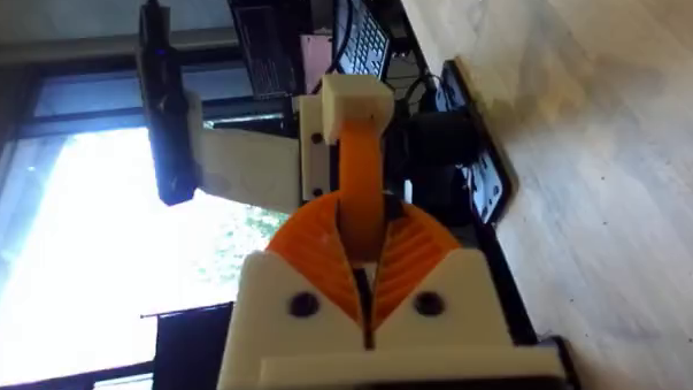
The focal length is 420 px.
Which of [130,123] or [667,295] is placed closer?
[667,295]

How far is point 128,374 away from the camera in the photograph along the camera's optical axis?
8.079 ft

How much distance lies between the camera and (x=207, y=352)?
1.67 meters

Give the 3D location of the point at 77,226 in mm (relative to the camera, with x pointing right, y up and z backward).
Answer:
(-1869, -216, -2975)

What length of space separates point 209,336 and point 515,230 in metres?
1.60

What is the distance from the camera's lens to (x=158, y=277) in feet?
9.19

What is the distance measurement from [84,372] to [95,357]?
9.3 cm

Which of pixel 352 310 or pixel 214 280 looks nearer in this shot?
pixel 352 310

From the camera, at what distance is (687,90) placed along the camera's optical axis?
21.0cm

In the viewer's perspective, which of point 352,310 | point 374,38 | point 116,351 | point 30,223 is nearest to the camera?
point 352,310

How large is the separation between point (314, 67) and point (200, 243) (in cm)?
154.1

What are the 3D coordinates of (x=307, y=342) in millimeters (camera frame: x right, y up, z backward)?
(-12, -46, -131)

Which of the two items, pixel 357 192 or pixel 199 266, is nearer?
pixel 357 192

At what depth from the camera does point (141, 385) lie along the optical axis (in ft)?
8.04

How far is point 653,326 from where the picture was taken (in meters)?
0.24

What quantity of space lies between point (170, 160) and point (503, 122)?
0.30 m

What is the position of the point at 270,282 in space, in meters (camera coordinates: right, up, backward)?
(-0.027, -0.031, -0.152)

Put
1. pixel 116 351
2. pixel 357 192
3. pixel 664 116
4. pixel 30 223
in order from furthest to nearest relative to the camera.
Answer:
1. pixel 30 223
2. pixel 116 351
3. pixel 664 116
4. pixel 357 192

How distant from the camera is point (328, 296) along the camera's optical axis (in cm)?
15.1

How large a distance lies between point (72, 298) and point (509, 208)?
10.133 ft

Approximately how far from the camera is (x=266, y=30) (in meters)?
2.00

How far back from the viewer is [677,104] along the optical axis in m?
0.22

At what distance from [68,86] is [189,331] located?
280.4 centimetres
